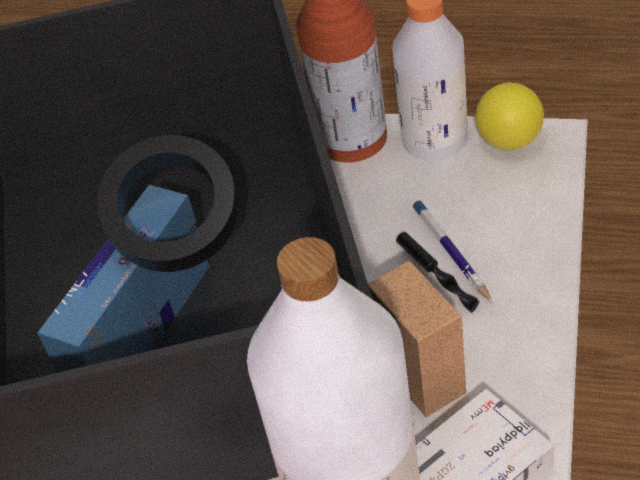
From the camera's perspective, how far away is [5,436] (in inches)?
30.42

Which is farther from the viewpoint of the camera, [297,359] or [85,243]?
[85,243]

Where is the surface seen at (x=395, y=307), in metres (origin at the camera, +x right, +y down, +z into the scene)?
(0.054, 0.049, 0.842)

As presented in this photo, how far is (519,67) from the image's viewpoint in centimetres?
227.5

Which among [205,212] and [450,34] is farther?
[205,212]

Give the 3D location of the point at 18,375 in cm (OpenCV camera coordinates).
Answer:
(-24.9, 11.2, 96.5)

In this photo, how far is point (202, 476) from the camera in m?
0.852

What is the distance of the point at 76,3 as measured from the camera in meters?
2.610

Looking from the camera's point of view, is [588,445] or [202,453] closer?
[202,453]

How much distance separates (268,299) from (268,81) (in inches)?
9.17

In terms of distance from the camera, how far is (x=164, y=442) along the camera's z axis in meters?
0.813

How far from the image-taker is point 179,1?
1.023 meters

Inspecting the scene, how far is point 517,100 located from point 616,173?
1.080m

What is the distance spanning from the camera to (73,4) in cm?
260.9

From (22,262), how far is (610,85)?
1449 millimetres

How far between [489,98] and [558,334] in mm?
234

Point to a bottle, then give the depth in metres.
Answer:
(331, 376), 0.617 metres

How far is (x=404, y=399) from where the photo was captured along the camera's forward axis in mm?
664
